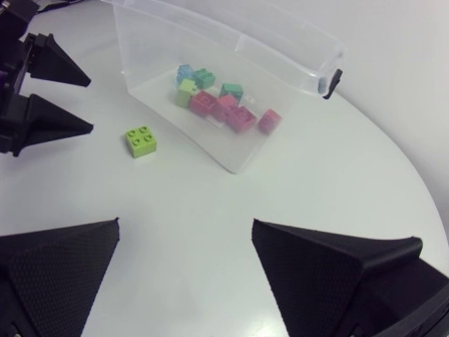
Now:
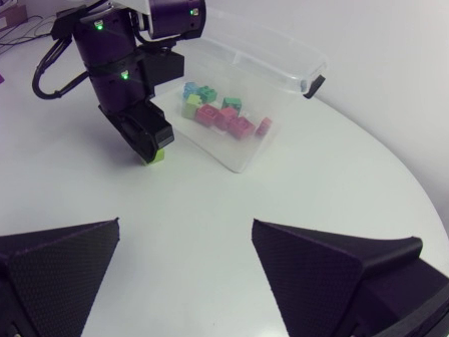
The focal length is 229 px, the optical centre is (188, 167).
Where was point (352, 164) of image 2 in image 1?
[357, 159]
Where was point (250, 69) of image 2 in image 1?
[255, 57]
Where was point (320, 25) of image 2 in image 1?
[328, 7]
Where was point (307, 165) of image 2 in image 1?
[310, 159]
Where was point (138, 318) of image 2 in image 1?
[127, 330]
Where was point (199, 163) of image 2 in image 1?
[194, 157]
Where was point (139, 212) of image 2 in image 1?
[126, 213]
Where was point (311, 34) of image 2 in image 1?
[318, 16]
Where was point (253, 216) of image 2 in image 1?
[252, 216]
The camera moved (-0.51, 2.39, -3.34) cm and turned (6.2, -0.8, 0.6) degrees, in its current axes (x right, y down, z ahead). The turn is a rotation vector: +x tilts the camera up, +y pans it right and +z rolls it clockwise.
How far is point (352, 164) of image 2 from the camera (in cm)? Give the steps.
In image 1: (357, 159)
Lens distortion: too large to triangulate
Estimated depth ≈ 38.6 cm
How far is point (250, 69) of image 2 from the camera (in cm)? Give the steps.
In image 1: (255, 57)
Lens distortion: too large to triangulate
Estimated depth ≈ 19.0 cm
